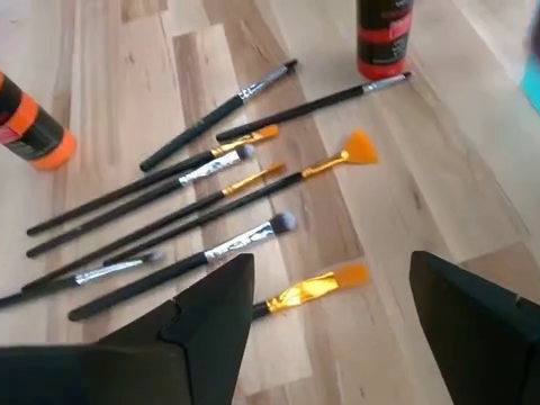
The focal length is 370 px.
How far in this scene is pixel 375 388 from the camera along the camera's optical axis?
166 mm

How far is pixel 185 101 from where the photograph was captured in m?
0.277

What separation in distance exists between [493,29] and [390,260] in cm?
19.3

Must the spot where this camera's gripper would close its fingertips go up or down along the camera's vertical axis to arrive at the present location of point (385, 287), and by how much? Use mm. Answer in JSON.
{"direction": "down", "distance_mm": 26}

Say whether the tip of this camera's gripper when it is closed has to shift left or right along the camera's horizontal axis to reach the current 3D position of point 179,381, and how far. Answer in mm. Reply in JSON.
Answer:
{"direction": "left", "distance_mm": 35}

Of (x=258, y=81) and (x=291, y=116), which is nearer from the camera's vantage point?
(x=291, y=116)

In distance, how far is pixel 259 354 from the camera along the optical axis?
18.5 cm

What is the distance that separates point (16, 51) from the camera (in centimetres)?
34.8

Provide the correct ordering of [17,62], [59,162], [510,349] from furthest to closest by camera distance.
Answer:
[17,62] → [59,162] → [510,349]

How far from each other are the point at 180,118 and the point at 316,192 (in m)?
0.119

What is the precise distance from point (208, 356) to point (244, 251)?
0.143 meters

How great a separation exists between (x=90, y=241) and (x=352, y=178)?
0.168 meters

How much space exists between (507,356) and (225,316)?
0.178ft

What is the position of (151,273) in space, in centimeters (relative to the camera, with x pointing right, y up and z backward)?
(-6.8, -4.1, -21.8)

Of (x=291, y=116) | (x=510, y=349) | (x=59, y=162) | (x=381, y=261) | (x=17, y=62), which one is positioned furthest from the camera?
(x=17, y=62)

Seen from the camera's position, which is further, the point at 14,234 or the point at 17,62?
the point at 17,62

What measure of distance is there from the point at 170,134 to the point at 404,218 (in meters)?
0.170

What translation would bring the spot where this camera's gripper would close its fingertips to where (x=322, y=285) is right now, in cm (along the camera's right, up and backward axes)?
(0.7, -2.5, -8.1)

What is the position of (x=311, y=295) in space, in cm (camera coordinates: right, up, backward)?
(2.2, -4.8, -18.9)

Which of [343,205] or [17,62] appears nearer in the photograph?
[343,205]

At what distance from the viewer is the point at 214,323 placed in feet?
0.234

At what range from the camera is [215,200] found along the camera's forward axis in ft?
0.755

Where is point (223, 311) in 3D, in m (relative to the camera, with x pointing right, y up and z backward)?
(-0.009, -0.022, -0.076)

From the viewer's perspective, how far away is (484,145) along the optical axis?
20.9 cm

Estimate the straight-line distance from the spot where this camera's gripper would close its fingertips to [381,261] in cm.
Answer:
9.4

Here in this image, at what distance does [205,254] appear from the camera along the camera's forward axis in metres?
0.210

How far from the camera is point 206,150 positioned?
25.1cm
